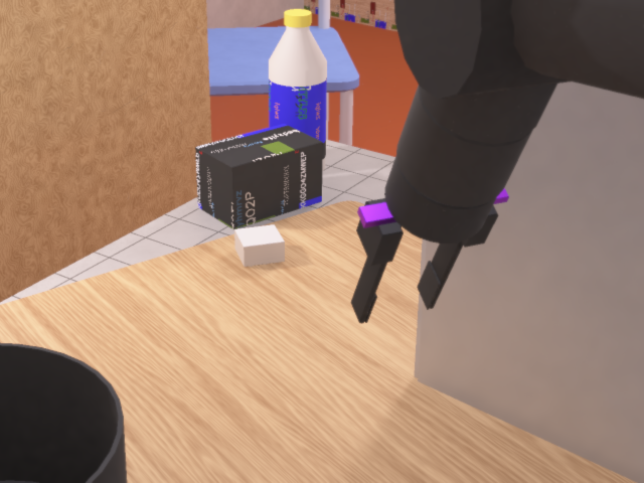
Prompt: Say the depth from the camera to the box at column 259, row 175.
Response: about 1.12m

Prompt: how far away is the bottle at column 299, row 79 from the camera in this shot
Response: about 1.20m

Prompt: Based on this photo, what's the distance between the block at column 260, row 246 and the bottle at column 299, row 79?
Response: about 0.24m

